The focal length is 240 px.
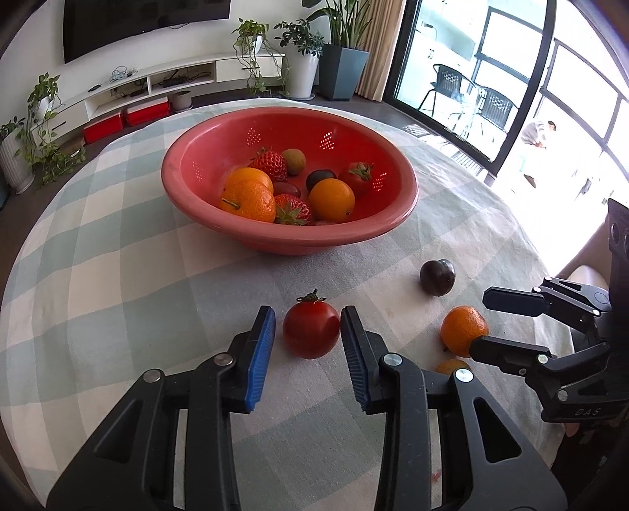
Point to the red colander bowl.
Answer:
(197, 189)

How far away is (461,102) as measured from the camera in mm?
1721

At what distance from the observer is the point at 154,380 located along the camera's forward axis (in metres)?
0.061

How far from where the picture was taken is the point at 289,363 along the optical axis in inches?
5.16

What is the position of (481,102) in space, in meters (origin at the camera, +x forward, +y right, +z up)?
(1.538, 1.661, 1.425)

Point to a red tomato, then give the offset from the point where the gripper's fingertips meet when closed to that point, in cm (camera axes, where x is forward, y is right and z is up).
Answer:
(311,329), offset (-1.2, 0.3, -0.4)

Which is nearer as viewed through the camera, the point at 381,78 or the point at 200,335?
the point at 200,335

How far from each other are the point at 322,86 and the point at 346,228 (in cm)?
235.6

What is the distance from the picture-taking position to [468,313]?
0.131m

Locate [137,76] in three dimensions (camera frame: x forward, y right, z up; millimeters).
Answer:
(1016, -1162, 1198)

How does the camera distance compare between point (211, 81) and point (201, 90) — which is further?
point (201, 90)

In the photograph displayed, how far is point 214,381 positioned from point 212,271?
107 millimetres

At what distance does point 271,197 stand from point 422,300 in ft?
0.437

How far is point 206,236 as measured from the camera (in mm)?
180

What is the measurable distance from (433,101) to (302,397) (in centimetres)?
283.8

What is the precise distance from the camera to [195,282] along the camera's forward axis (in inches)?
6.08

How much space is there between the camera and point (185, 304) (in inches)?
5.63

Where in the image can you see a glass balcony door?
(472, 79)

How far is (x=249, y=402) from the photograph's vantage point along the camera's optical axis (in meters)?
0.064

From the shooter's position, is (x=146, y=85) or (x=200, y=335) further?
(x=146, y=85)
